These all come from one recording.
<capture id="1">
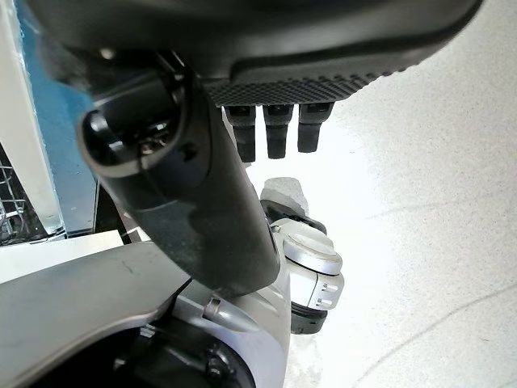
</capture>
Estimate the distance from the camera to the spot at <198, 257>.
Its depth is about 8 cm.
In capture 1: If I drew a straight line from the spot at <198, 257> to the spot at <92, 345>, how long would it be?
Estimated: 4 cm.
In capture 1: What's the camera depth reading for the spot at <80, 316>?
Roughly 7 cm.
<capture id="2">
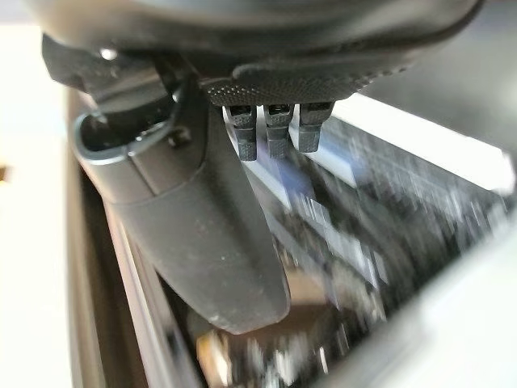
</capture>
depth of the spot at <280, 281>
It's roughly 8 cm from the lens.
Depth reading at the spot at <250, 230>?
7 cm or so.
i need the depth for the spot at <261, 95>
Estimated at 7 cm.
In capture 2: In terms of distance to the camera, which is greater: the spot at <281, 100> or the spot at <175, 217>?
I'd go with the spot at <281, 100>.
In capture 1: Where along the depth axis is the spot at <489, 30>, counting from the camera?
55 cm.
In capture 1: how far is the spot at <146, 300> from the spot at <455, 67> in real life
My estimate is 76 cm.
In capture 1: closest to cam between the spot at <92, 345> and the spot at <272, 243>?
The spot at <92, 345> is closest.
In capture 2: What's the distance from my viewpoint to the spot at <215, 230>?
Roughly 6 cm from the viewpoint.
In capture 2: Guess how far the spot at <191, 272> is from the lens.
Close to 7 cm.
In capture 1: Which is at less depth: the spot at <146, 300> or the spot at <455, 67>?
Should be the spot at <146, 300>.
